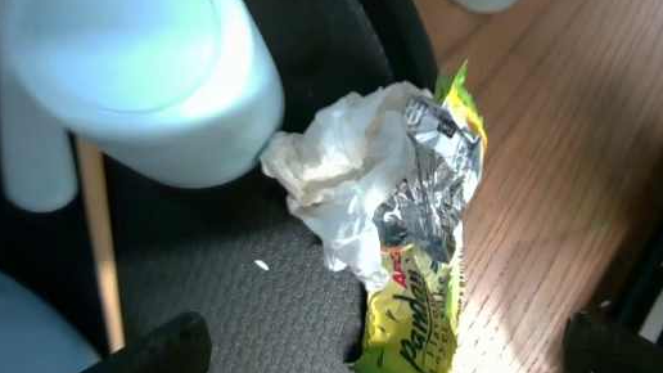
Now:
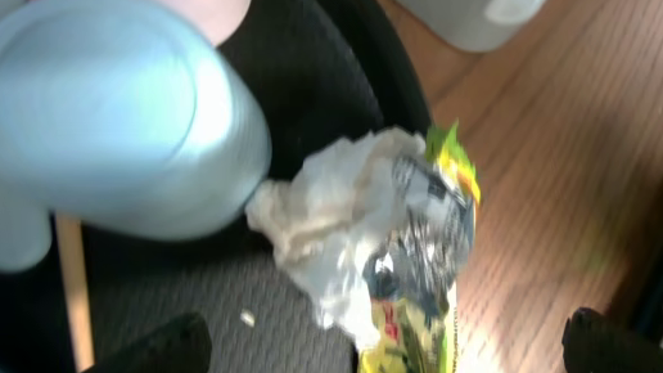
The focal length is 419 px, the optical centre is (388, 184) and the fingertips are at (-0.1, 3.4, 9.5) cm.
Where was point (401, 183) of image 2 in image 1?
[412, 122]
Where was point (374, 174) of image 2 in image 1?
[384, 125]
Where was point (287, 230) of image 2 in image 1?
[300, 178]
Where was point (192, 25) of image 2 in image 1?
out of view
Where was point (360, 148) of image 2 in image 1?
[370, 100]
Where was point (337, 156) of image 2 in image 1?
[348, 107]
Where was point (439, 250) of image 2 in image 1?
[447, 193]
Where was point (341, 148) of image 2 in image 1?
[351, 100]
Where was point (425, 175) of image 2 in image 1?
[435, 114]
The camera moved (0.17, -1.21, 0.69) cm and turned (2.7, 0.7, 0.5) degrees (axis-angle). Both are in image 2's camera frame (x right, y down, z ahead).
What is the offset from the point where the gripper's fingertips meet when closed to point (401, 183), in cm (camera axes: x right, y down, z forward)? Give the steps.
Same point in image 1: (412, 122)
Lens distortion: small
With the camera's turn undone = (412, 122) rotated by (-2.7, -0.7, -0.5) degrees = (406, 142)
Disparity in y = 142 - 183 = -41 px
Pixels from centre = 142 - 184 = -42 px
Depth = (focal length * move down - pixels from centre * move ahead) / disparity = (419 * (-1.21) - (-42) * 0.69) / (-41) = (-506.99 - (-28.98)) / (-41) = -478.01 / (-41) = 11.7 cm
Right of the camera = (x - centre x) * depth / focal length = (401 - 388) * 11.7 / 419 = 0.4 cm
Down from the camera = (y - centre y) * depth / focal length = (183 - 184) * 11.7 / 419 = 0.0 cm
Offset = (right, down, depth) - fingertips = (0.4, 0.0, 11.7) - (-0.1, 3.4, 9.5) = (0.5, -3.4, 2.2) cm
Would the fingertips close on that exact spot? no
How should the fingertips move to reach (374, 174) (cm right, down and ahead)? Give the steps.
Same point in image 1: (384, 125)
Lens distortion: small
With the camera's turn undone = (384, 125) rotated by (-2.7, -0.7, -0.5) degrees = (378, 145)
Disparity in y = 145 - 174 = -29 px
Pixels from centre = 145 - 184 = -39 px
Depth = (focal length * move down - pixels from centre * move ahead) / disparity = (419 * (-1.21) - (-39) * 0.69) / (-29) = (-506.99 - (-26.91)) / (-29) = -480.08 / (-29) = 16.6 cm
Right of the camera = (x - centre x) * depth / focal length = (374 - 388) * 16.6 / 419 = -0.6 cm
Down from the camera = (y - centre y) * depth / focal length = (174 - 184) * 16.6 / 419 = -0.4 cm
Offset = (right, down, depth) - fingertips = (-0.6, -0.4, 16.6) - (-0.1, 3.4, 9.5) = (-0.5, -3.8, 7.1) cm
Would the fingertips close on that exact spot? no
